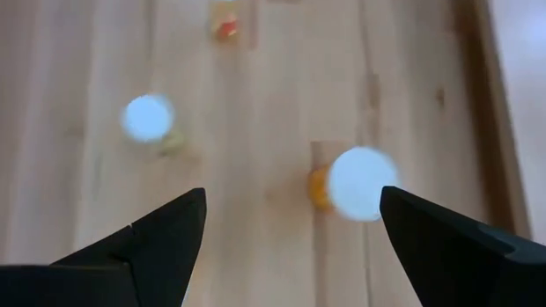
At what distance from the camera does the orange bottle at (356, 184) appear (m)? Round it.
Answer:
0.17 m
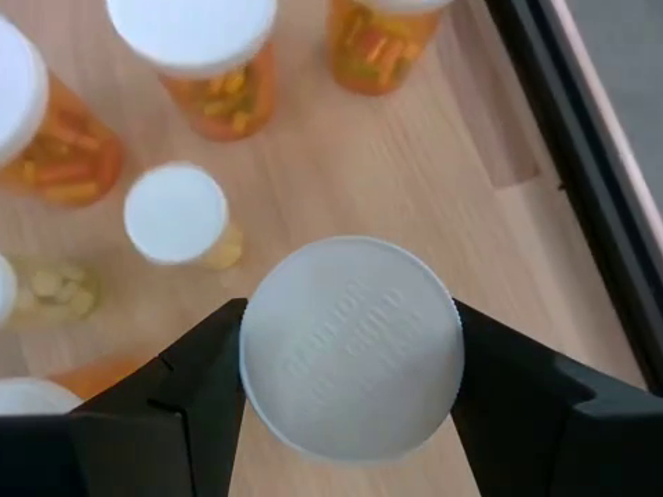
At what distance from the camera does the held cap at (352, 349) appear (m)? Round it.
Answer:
0.09 m
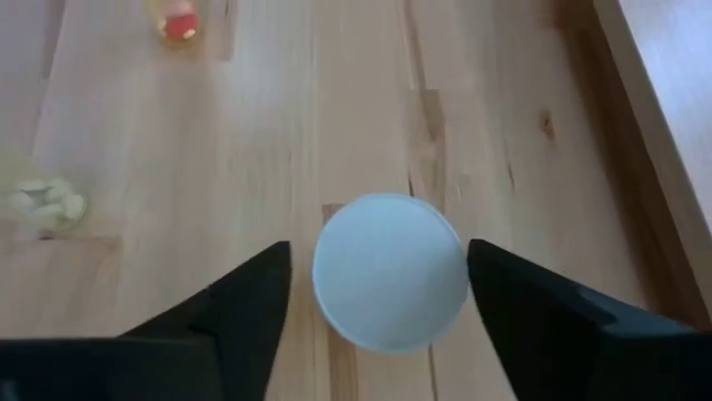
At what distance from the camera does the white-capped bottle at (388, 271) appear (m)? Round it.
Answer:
0.10 m
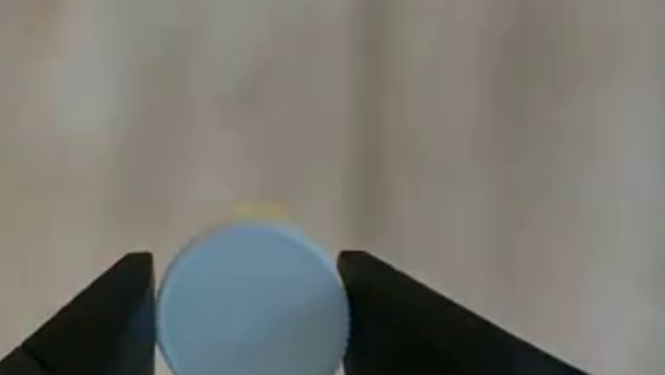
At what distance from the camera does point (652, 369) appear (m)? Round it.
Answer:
0.26 m
